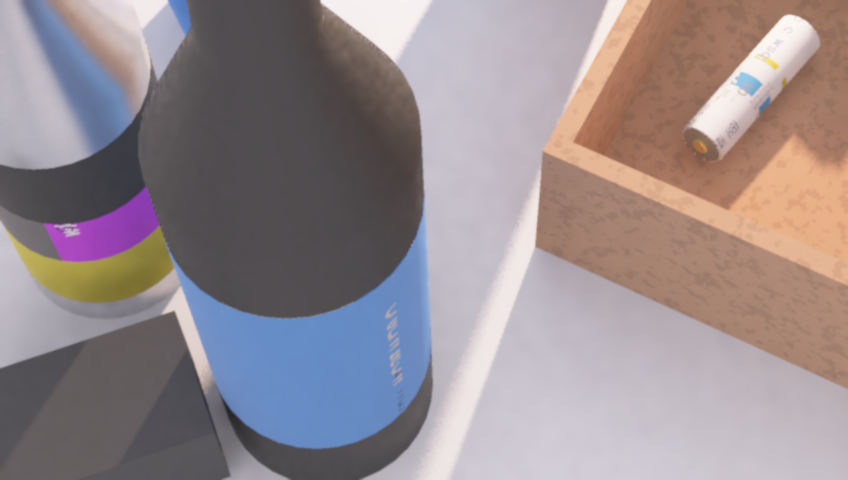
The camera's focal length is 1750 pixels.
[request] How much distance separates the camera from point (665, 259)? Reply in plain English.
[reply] Point (665, 259) sits about 61.5 cm away.
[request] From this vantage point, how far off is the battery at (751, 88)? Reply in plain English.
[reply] 66.2 cm.
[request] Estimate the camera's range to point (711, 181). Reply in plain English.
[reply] I'd say 66.5 cm.
